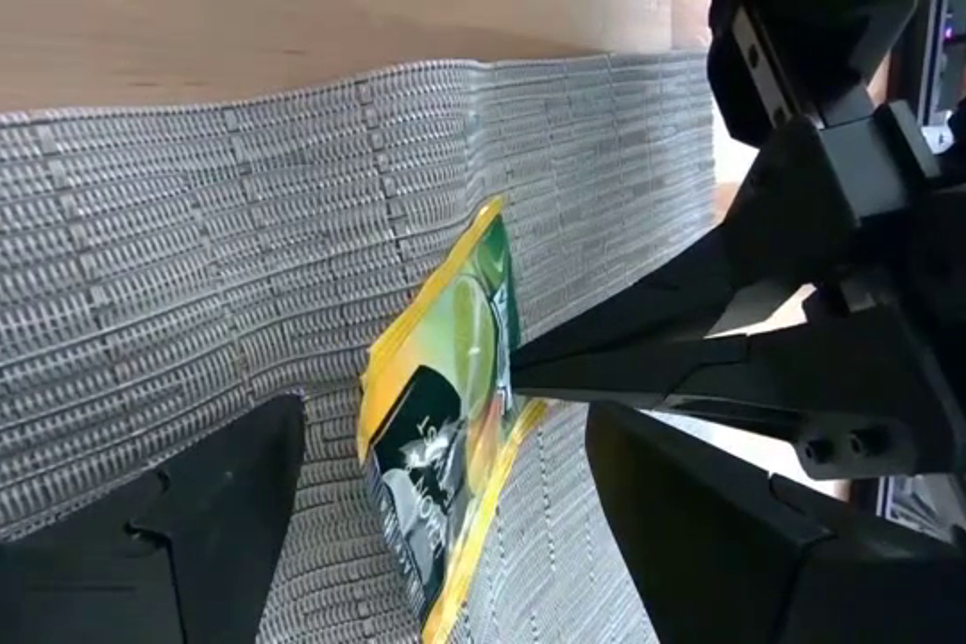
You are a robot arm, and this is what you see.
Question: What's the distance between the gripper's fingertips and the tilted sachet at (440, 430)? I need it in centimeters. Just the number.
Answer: 1.2

